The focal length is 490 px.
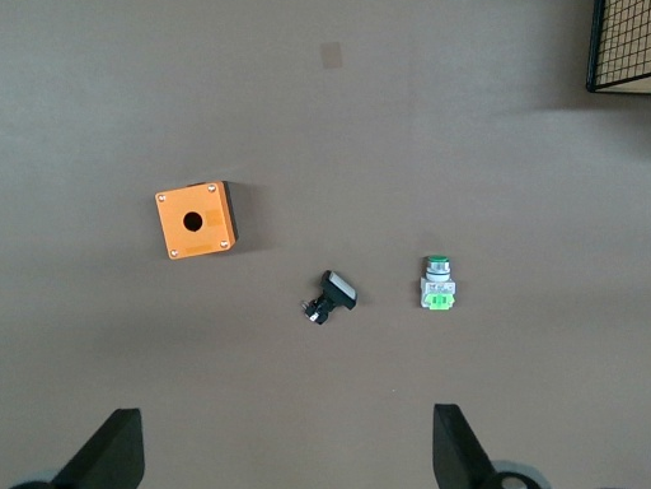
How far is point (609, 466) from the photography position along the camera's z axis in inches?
26.94

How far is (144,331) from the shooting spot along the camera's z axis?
0.637 m

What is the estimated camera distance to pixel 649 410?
0.670m

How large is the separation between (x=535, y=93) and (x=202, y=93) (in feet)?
1.318

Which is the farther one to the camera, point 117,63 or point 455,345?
point 455,345

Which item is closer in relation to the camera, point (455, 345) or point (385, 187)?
point (385, 187)

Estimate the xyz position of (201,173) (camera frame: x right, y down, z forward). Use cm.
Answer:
(-15.2, -8.7, 60.1)

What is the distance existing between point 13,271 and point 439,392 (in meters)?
0.572

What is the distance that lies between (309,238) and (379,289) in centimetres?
11.1

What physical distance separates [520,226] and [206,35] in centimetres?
44.8

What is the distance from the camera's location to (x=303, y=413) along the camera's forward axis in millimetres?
662

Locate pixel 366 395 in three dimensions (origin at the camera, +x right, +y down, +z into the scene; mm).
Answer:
(55, 200, 659)

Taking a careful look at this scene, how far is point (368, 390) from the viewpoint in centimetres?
65.7

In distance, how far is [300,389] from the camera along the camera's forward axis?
65.5 centimetres

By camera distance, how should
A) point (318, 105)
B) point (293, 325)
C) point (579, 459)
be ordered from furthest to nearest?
point (579, 459) > point (293, 325) > point (318, 105)

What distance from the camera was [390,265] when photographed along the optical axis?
24.67 inches

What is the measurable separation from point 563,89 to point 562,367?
1.170 feet

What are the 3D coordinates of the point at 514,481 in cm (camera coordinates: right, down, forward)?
(4.0, 5.1, 10.6)

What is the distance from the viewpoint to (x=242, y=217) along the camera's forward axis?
2.006ft

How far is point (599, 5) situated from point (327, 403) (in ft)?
1.941

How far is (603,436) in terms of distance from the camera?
67.6 cm

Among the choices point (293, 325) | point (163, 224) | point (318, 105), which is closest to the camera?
point (163, 224)

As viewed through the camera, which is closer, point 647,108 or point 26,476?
point 647,108
